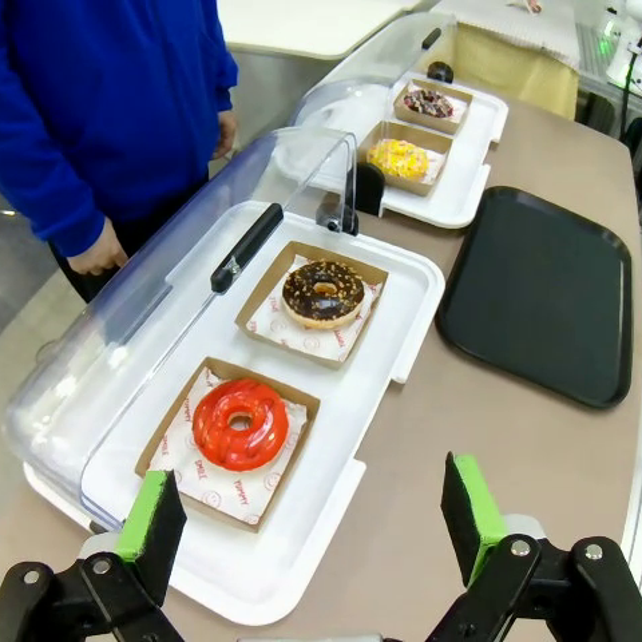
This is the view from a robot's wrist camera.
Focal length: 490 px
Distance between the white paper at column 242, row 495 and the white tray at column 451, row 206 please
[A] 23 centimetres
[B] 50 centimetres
[B]
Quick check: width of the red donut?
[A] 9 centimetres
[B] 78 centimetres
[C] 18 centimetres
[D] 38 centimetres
[A]
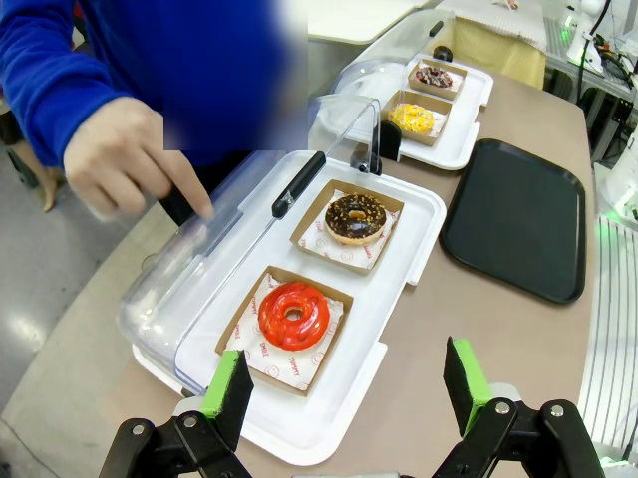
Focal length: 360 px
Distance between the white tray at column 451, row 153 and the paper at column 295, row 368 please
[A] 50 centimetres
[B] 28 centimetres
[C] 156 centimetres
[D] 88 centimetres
[A]
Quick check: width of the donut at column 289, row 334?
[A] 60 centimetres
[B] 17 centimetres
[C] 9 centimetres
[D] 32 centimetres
[C]
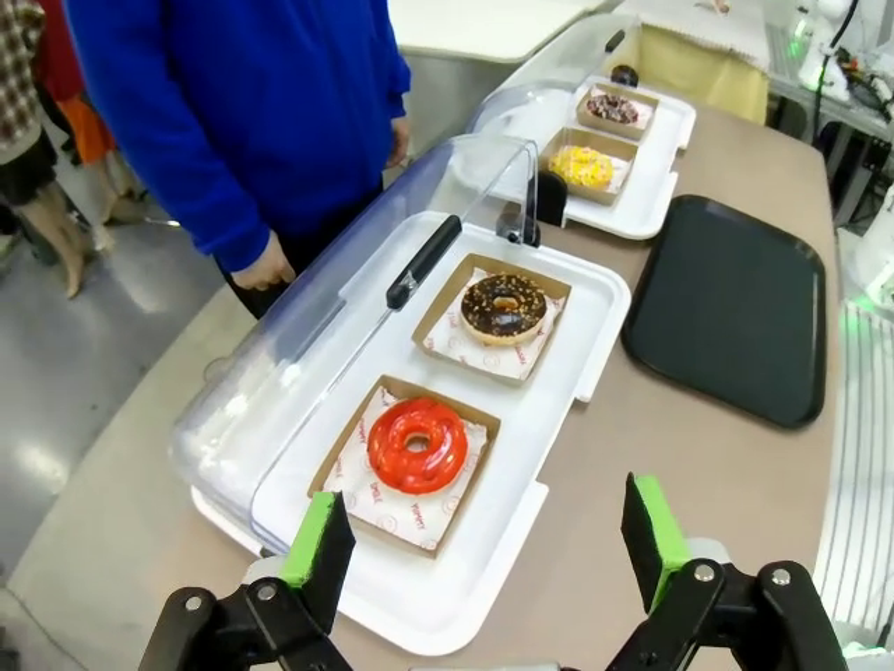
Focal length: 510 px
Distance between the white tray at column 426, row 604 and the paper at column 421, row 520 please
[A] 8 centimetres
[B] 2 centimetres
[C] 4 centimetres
[A]
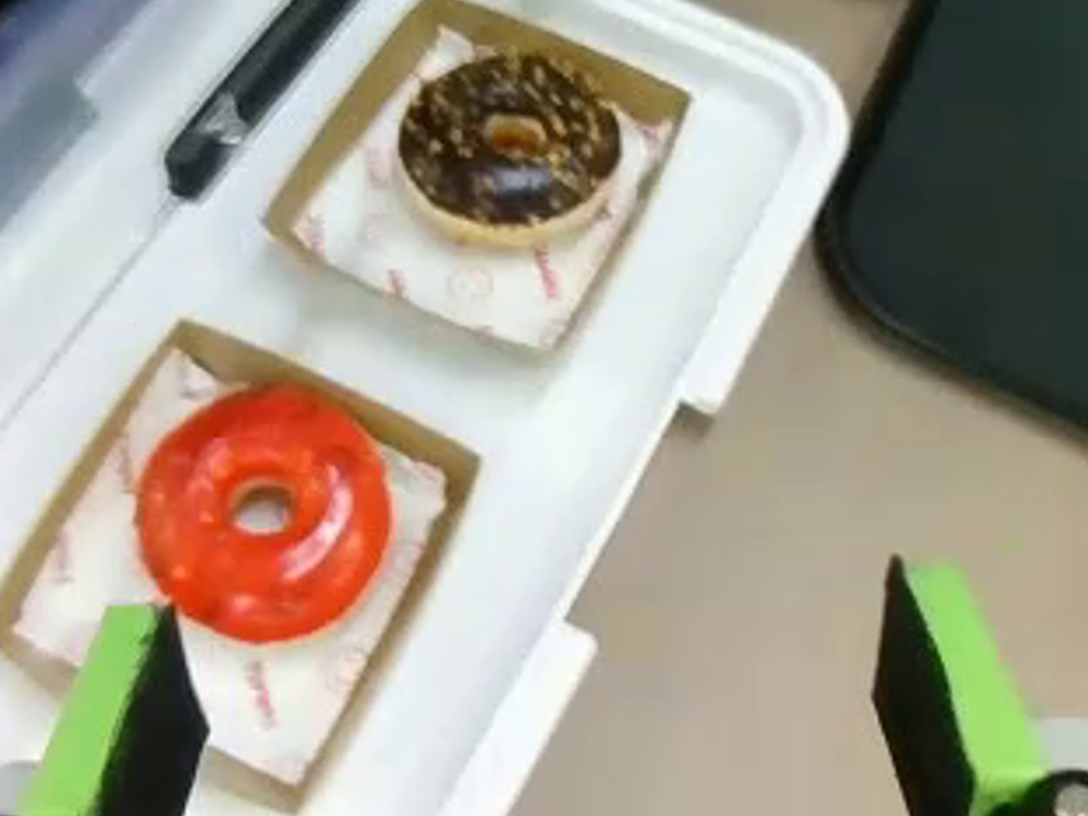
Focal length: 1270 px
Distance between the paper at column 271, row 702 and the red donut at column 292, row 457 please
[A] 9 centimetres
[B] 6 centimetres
[A]
